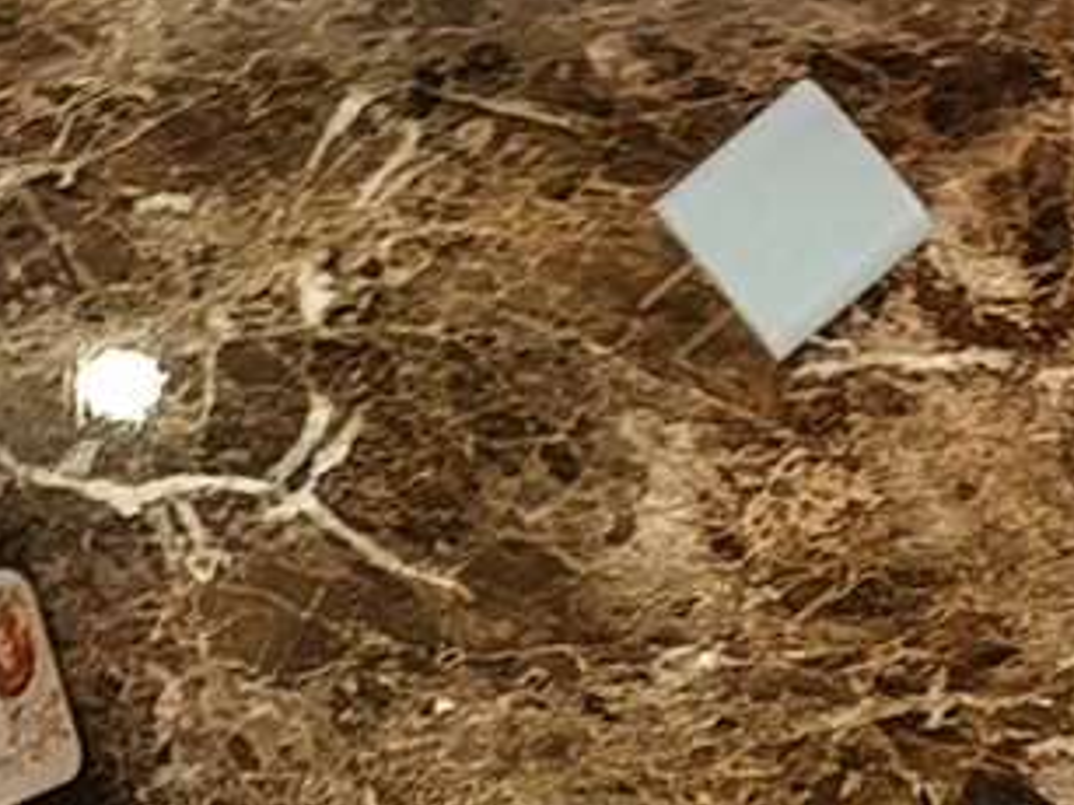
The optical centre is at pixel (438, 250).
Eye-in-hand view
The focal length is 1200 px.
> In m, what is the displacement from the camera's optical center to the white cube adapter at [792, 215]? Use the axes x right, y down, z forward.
[0.071, -0.007, 0.232]
